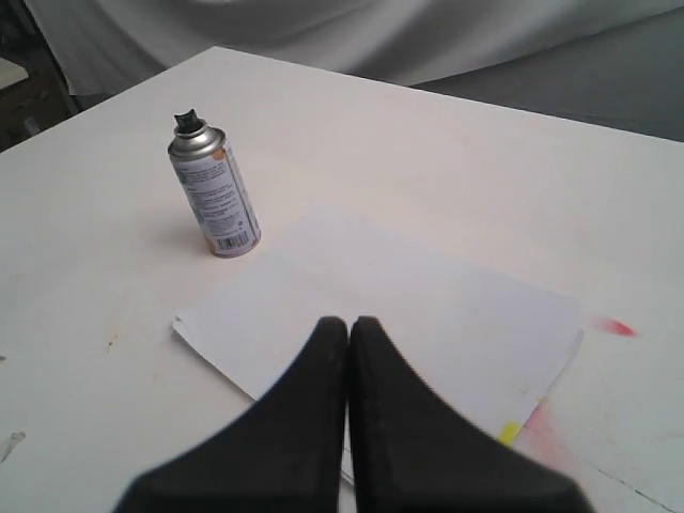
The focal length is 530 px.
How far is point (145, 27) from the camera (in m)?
1.74
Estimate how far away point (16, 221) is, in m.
0.73
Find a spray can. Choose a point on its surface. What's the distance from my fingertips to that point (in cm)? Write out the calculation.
Where the fingertips would meet: pixel (347, 384), depth: about 12.0 cm
Spray can: pixel (200, 152), depth: about 49.4 cm
Ahead = object depth - fingertip depth = 49.4 - 12.0 = 37.4 cm
Right of the fingertips: about -13.3 cm
Down from the fingertips: about -11.2 cm
Distance = sqrt(ahead^2 + right^2 + down^2) = sqrt(37.4^2 + (-13.3)^2 + (-11.2)^2) = 41.2 cm
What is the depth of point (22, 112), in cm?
236.2
